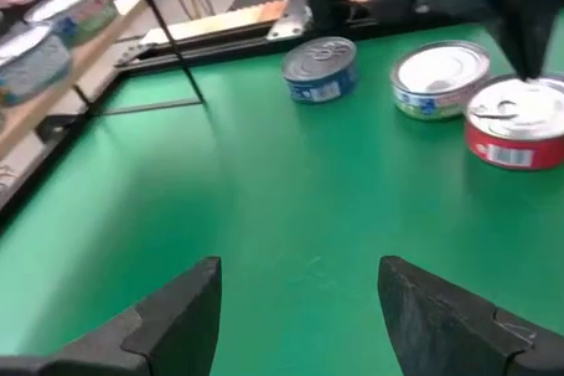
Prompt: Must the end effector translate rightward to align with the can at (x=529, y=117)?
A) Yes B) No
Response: A) Yes

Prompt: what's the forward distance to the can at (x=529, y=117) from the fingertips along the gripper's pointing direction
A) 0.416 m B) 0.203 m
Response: B) 0.203 m

